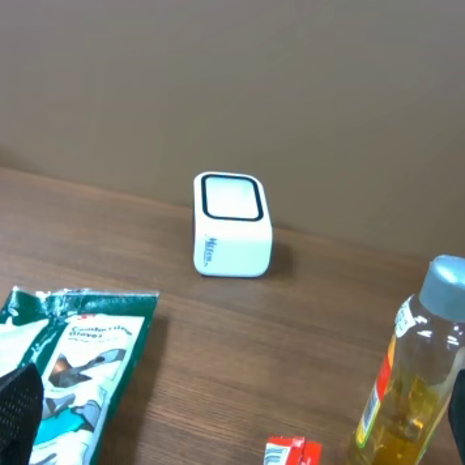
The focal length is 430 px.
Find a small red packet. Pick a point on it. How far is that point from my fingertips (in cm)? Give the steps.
Where the fingertips would meet: at (245, 389), depth ≈ 9.5 cm
Small red packet: at (293, 452), depth ≈ 25.0 cm
Forward = object depth - fingertip depth = 25.0 - 9.5 = 15.5 cm
Right of the fingertips ≈ 2.8 cm
Down from the fingertips ≈ 9.5 cm
Total distance = sqrt(forward^2 + right^2 + down^2) = sqrt(15.5^2 + 2.8^2 + 9.5^2) = 18.4 cm
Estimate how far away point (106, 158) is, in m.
0.67
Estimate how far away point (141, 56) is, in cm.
58.5
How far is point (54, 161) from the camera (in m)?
0.69
